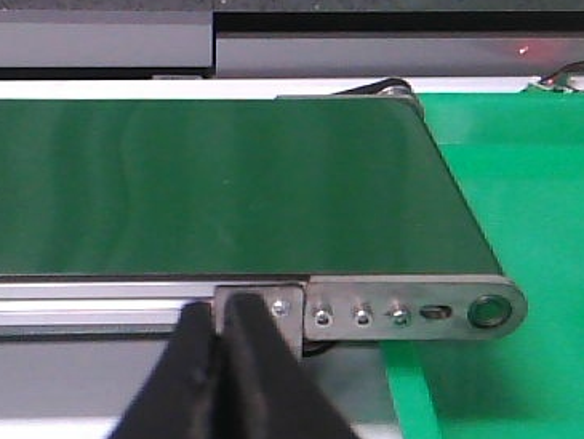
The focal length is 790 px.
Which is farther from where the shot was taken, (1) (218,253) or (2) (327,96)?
(2) (327,96)

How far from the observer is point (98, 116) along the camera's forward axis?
1.292 ft

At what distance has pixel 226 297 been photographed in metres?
0.29

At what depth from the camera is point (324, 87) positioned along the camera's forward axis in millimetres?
600

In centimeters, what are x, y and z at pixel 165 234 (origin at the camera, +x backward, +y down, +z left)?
(-31.5, 0.6, 5.1)

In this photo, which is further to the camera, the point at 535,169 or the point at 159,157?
the point at 535,169

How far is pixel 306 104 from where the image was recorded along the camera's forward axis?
41.7 centimetres

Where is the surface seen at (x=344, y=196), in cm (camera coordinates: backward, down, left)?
(-34.6, -1.0, -2.3)

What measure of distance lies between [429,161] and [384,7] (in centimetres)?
23.8

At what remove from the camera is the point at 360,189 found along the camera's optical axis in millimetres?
350

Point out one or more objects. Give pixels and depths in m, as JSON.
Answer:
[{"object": "green tray", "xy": [573, 306], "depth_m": 0.400}, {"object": "metal roller bracket", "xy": [413, 311], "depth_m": 0.302}]

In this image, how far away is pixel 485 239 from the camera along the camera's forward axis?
0.32 meters

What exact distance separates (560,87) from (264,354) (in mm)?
557

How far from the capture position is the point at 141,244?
308 mm

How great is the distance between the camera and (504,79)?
62.3 cm

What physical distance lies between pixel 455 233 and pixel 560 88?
1.041 feet

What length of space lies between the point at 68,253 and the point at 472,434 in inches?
6.85

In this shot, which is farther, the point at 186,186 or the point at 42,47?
the point at 42,47
